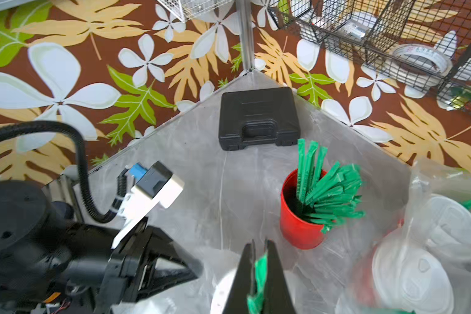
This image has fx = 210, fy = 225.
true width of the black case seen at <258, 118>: 23cm
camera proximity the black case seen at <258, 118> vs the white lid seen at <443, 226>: the white lid
